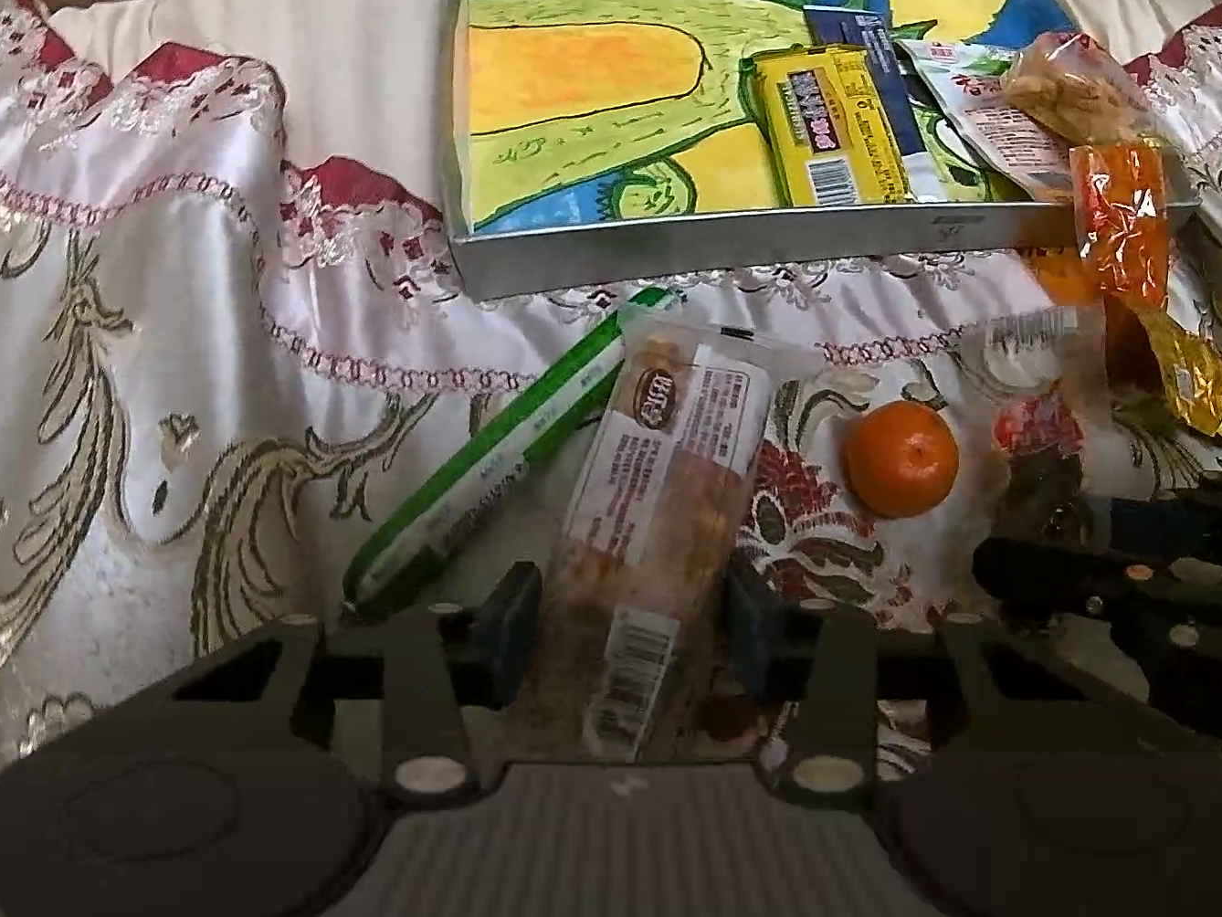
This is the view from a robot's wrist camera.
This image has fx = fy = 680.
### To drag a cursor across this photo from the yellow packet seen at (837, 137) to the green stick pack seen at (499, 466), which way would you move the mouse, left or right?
left

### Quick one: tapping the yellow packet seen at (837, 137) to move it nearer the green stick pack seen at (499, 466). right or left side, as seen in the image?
right

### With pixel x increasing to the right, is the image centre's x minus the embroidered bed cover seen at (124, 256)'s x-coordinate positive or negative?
positive

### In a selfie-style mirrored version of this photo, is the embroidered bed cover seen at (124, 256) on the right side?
yes

